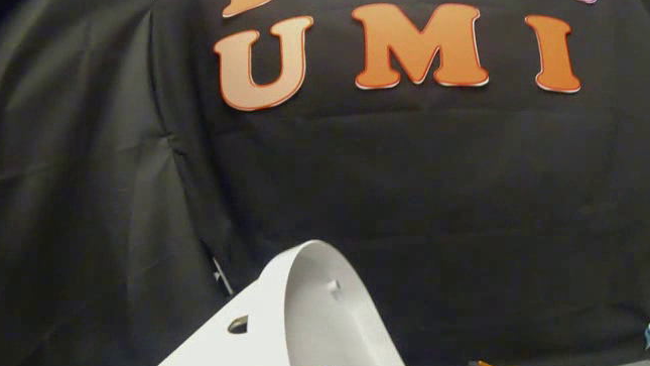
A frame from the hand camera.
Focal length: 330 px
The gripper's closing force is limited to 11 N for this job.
[request] i need the depth for the black cloth wall @ 503,218
[reply] Around 83.5 centimeters
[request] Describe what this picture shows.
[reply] A smooth white curved piece, probably part of the gripper, juts up from the bottom edge in front of a wrinkled black cloth with orange cut-out letters, including U, M and I, along the top.
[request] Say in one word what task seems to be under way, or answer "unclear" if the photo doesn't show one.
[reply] Unclear
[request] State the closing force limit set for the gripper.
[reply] The gripper's closing force limit is 11 N.
[request] From this vantage point, how far off is the surface at 200,244?
[reply] Around 106.6 centimeters
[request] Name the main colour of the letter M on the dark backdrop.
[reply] The letter M is orange.
